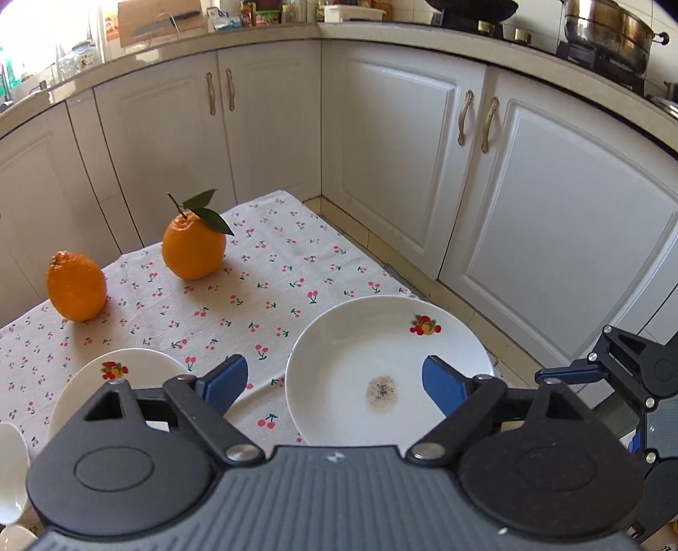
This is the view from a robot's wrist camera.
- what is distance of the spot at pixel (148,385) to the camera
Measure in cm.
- Its depth is about 25.7cm.
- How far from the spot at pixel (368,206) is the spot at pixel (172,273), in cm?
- It comes to 87.0cm.
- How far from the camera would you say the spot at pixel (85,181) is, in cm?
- Estimated at 68.6cm.
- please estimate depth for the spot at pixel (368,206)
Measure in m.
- About 1.131m.
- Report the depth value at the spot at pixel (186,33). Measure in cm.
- Maybe 84.9cm.
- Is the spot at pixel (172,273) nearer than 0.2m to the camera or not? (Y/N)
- N
